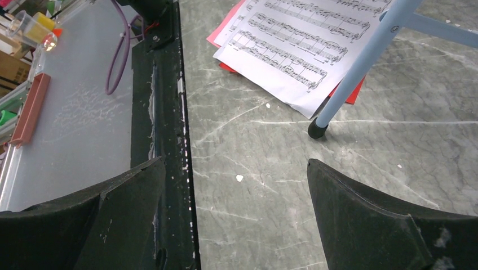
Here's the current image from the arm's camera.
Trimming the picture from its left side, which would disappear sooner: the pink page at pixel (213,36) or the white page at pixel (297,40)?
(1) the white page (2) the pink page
2
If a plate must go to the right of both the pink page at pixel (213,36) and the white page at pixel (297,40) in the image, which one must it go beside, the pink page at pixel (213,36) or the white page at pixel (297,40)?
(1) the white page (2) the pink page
1
